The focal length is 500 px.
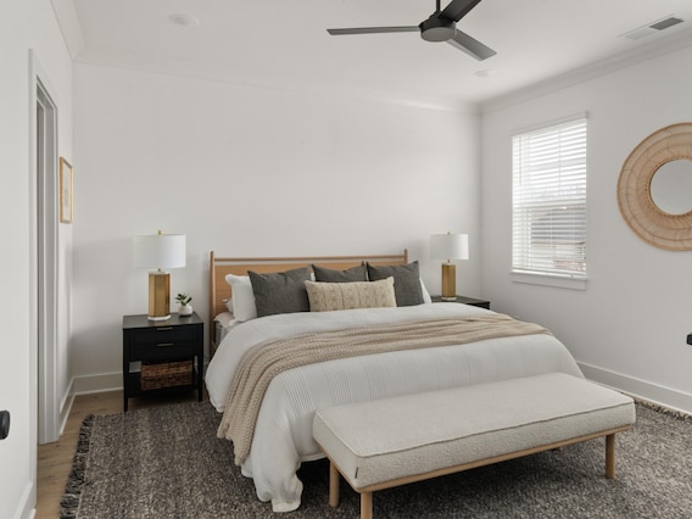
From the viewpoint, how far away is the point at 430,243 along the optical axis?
5048 millimetres

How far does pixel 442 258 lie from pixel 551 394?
2422 millimetres

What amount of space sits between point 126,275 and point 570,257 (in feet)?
12.5

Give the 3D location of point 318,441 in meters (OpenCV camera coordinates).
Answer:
(-0.13, 0.84, 2.28)

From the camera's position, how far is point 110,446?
9.65ft

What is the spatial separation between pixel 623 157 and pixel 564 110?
778 mm

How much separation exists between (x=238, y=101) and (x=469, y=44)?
2.19 m

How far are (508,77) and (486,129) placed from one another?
0.96m

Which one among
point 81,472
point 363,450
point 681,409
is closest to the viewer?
point 363,450

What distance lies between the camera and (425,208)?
5.19 meters

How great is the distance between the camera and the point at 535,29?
3.40 metres

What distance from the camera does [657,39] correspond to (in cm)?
355

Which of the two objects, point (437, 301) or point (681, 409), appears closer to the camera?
point (681, 409)

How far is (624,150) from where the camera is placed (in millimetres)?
3895

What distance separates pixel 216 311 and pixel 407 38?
265 cm

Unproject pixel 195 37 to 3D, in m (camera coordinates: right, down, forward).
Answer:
(-1.09, -1.60, 3.59)

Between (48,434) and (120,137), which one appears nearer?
(48,434)

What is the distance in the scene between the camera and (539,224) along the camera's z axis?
15.6 ft

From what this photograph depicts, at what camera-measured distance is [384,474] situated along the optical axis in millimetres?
1932

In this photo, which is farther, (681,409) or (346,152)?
(346,152)

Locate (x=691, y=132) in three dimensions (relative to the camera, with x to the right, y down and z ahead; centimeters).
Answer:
(239, -88, 340)

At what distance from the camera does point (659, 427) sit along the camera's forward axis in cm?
317

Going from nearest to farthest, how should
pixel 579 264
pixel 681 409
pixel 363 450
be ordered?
pixel 363 450 < pixel 681 409 < pixel 579 264
